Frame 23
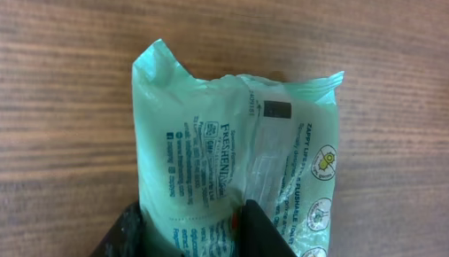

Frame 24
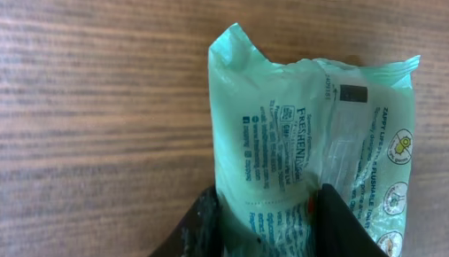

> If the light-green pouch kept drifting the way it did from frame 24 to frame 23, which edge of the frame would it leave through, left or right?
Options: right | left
left
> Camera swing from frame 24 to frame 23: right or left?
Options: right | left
right
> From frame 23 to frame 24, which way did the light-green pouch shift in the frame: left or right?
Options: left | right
right
